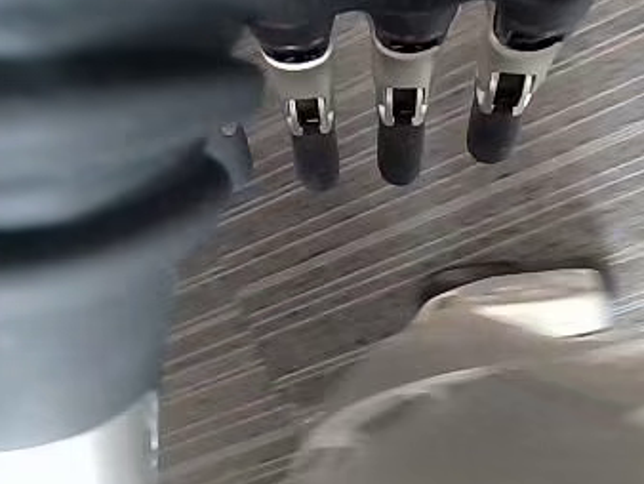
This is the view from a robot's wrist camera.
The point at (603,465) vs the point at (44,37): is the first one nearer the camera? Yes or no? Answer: no
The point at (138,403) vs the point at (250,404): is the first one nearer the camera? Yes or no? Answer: yes
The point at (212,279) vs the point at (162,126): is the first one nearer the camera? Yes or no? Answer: no
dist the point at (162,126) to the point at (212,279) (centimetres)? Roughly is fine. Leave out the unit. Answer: 64
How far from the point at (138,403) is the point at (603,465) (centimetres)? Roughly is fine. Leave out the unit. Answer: 13
